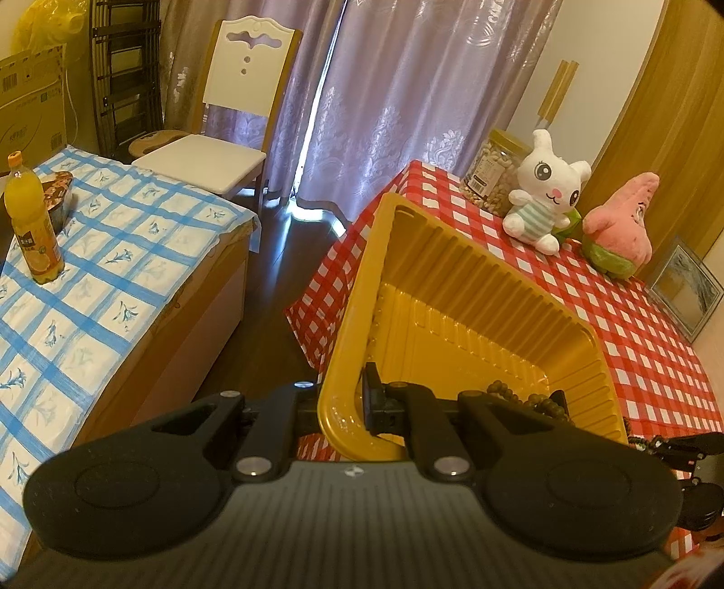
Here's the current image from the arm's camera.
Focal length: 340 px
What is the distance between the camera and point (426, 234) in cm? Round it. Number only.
26
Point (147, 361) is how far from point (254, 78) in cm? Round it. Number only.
107
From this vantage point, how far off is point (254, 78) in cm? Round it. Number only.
107
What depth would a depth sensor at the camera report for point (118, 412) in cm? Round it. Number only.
45
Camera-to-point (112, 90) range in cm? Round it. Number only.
114
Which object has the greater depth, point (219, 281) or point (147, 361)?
point (219, 281)
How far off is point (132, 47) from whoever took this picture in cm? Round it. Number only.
113
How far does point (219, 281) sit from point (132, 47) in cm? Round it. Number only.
151
